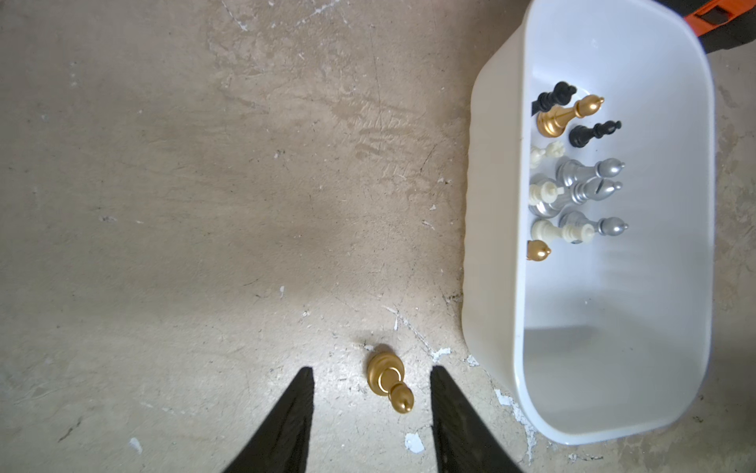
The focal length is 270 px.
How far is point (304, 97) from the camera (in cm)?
16.8
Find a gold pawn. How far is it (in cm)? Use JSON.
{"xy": [384, 367], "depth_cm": 16.8}
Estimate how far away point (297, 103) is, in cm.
16.7
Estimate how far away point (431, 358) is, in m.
0.19
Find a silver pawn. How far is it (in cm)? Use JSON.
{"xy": [573, 173], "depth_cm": 21.4}
